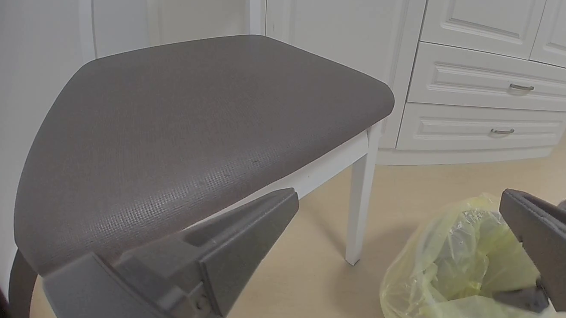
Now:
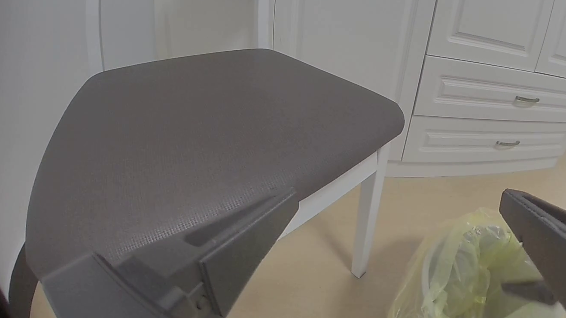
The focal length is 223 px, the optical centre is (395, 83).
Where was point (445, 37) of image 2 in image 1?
[438, 23]
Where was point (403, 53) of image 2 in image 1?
[396, 39]
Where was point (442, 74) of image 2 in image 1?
[435, 60]
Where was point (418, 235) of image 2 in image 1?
[412, 222]
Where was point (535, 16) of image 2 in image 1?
[530, 4]
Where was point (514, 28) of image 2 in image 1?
[508, 15]
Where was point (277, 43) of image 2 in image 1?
[269, 29]
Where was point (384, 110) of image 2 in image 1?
[375, 90]
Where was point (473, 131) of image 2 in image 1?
[467, 118]
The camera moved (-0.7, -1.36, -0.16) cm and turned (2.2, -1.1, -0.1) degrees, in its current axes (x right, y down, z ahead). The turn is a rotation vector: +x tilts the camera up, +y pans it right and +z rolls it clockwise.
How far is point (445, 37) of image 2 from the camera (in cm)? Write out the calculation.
Same point in image 1: (438, 23)
Lens distortion: small
With the camera's turn undone = (438, 23) rotated by (-2.2, 1.1, 0.1) degrees = (442, 32)
Parallax in y = 32 − 37 = -5 px, too small to triangulate
Estimated depth ≈ 58.4 cm
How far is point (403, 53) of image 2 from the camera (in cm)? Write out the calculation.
Same point in image 1: (396, 39)
Lens distortion: small
With the camera's turn undone = (396, 39) rotated by (-2.2, 1.1, 0.1) degrees = (400, 48)
Parallax in y = 48 − 53 = -5 px, too small to triangulate
Estimated depth ≈ 58.2 cm
